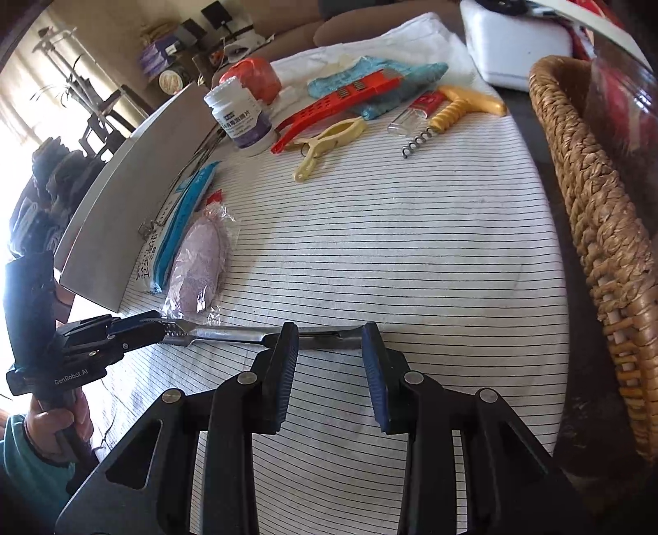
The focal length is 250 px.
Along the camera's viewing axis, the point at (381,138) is 20 cm out.
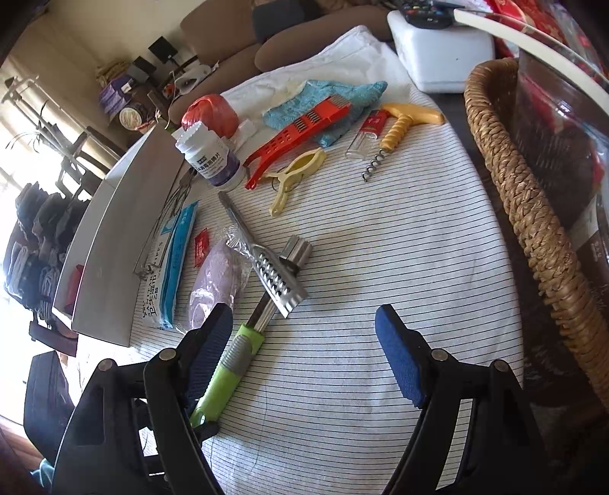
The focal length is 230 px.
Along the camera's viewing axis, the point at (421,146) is 19 cm out.
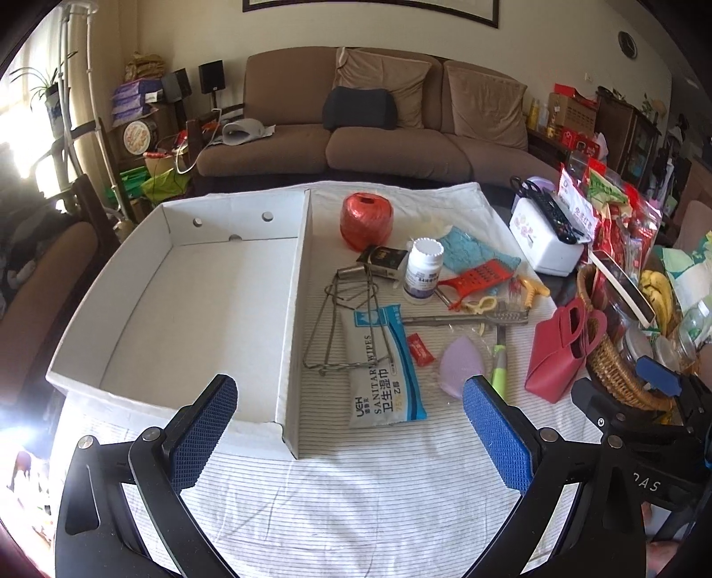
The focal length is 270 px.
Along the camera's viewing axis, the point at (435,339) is 37 cm out.
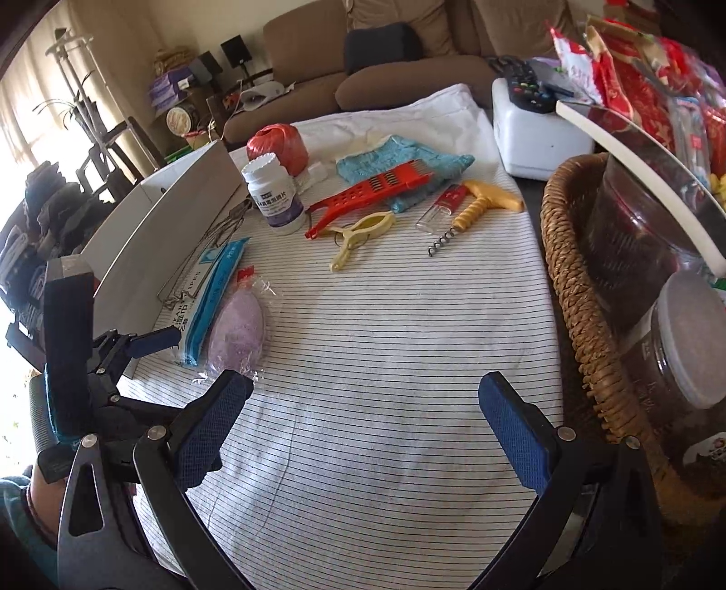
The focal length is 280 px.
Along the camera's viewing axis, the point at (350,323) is 23 cm out.
